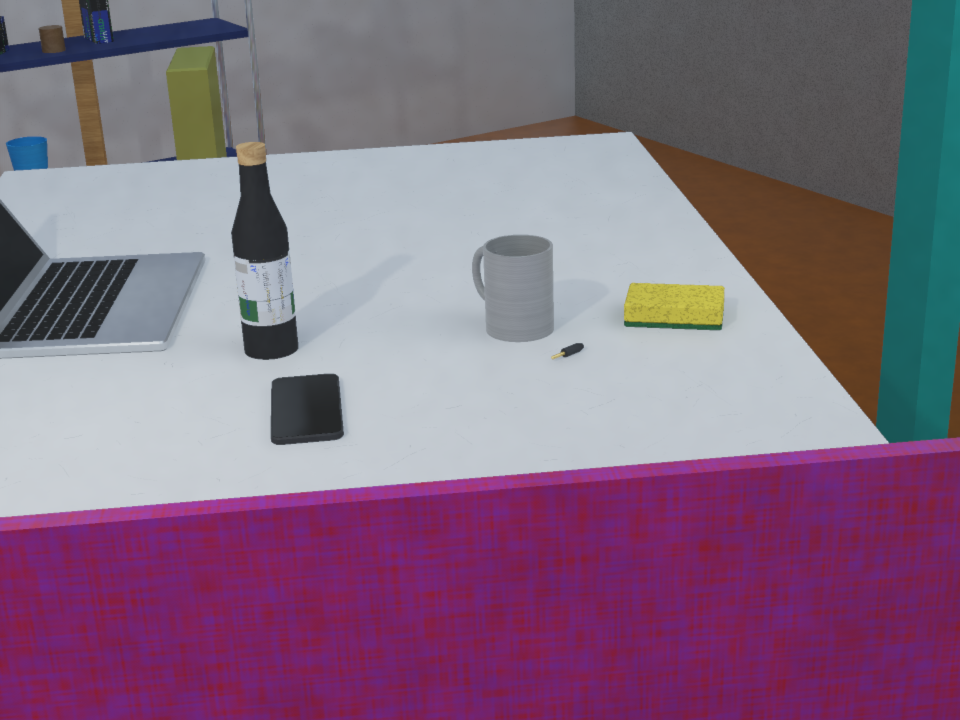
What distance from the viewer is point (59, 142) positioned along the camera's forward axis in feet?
15.543

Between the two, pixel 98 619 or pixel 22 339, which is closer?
pixel 98 619

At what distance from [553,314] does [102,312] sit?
52.9cm

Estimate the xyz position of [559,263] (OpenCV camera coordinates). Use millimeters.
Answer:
(101, -122, 1787)

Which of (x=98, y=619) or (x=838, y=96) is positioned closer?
(x=98, y=619)

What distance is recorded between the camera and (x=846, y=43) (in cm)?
448.0

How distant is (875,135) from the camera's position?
14.666ft

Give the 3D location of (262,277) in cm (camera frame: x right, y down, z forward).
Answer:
(-23.1, -8.8, 150.0)

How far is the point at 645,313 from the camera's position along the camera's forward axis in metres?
1.575

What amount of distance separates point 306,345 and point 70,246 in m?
0.523

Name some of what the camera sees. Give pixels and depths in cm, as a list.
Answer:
- mug [516, 287]: 153.2 cm
- sponge [674, 306]: 156.6 cm

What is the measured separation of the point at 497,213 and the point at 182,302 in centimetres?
50.7

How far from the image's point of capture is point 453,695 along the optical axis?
1.062 m

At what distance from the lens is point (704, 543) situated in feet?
3.387

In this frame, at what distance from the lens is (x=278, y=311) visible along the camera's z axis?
59.85 inches

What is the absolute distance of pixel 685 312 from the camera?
1.565 meters

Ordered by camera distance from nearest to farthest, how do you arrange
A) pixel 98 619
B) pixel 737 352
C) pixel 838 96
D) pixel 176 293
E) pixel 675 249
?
1. pixel 98 619
2. pixel 737 352
3. pixel 176 293
4. pixel 675 249
5. pixel 838 96

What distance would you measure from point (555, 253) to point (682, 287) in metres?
0.252
